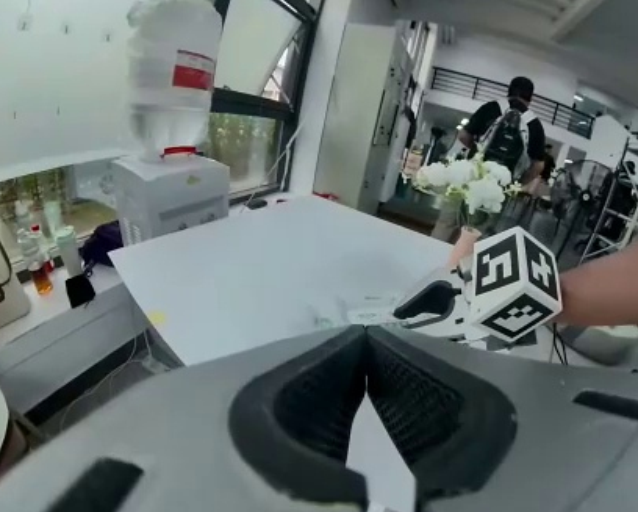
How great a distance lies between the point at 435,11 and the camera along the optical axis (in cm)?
163.7

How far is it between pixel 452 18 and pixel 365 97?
6.332ft

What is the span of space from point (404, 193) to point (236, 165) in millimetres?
2477

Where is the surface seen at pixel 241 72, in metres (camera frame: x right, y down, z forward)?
(-0.587, -1.213, 1.320)

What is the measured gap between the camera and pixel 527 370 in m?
0.054

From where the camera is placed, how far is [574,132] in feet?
8.054

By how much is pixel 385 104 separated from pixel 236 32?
3.891ft

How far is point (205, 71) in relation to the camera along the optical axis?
550 millimetres

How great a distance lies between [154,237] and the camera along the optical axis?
642 mm

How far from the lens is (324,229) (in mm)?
686

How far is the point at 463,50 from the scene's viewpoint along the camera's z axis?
2920 mm

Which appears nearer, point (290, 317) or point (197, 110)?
point (290, 317)

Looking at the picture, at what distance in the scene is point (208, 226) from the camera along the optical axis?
59.1 centimetres

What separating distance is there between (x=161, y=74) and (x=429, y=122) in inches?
191.07

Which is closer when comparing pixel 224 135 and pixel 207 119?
pixel 207 119

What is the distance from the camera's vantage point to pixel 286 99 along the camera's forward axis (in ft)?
5.667

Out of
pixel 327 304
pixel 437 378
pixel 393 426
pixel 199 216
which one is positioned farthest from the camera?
pixel 199 216

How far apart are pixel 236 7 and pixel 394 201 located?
2.643 metres

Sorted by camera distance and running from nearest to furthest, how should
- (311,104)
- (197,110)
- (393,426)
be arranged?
1. (393,426)
2. (197,110)
3. (311,104)

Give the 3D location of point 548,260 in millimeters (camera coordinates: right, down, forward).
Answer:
(220, 15, 168)

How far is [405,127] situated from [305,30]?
64.73 inches

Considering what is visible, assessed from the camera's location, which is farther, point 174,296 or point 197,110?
point 197,110

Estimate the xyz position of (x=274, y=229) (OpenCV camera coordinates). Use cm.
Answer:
(-12.0, -6.9, 63.6)
